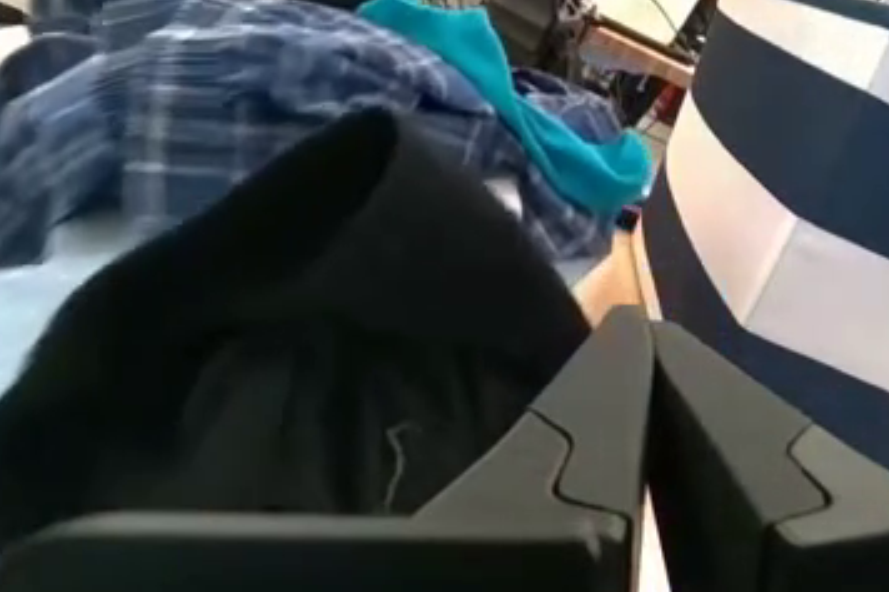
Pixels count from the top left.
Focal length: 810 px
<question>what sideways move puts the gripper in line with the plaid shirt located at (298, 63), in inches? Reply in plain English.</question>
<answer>The lateral shift required before the jaws line up with the plaid shirt located at (298, 63) is 4.1 in left.</answer>
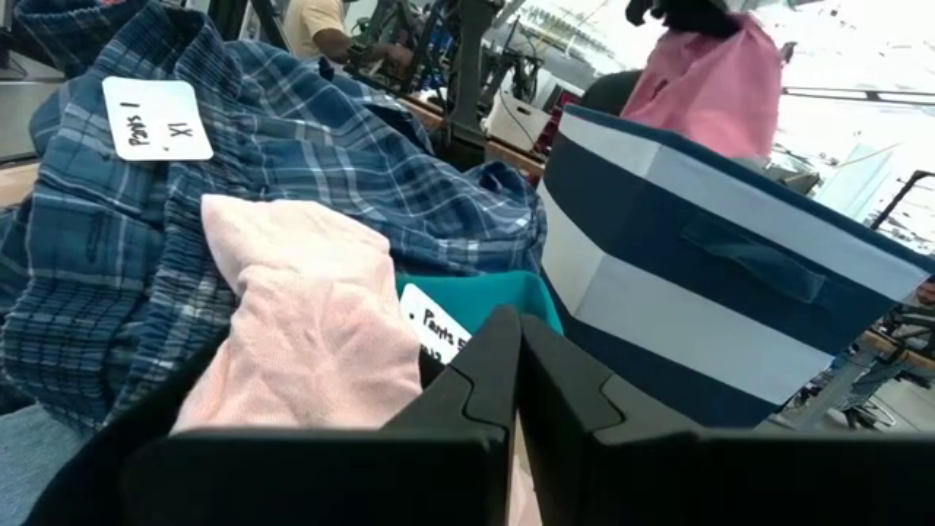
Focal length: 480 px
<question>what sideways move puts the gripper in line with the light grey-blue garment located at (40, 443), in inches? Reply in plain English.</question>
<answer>The lateral shift required before the jaws line up with the light grey-blue garment located at (40, 443) is 8.3 in left.</answer>
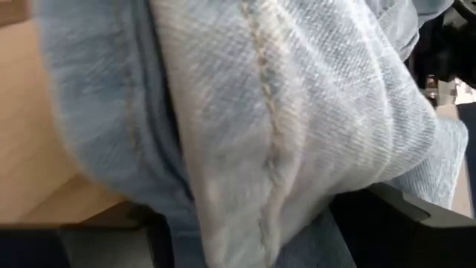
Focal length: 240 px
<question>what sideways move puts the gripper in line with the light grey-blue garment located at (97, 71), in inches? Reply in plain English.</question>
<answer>The lateral shift required before the jaws line up with the light grey-blue garment located at (97, 71) is 1.8 in left.</answer>
